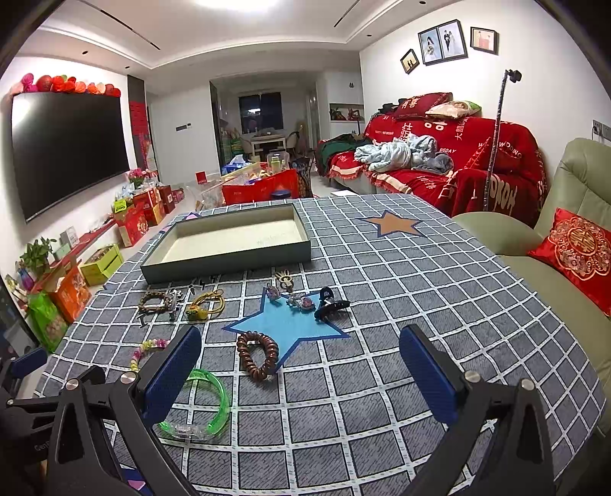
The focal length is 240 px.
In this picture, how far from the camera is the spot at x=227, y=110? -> 4.80 m
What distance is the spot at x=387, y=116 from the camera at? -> 2.30 m
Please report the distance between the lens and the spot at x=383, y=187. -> 1.52 m
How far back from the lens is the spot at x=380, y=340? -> 0.22 m
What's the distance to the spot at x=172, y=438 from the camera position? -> 0.14 m
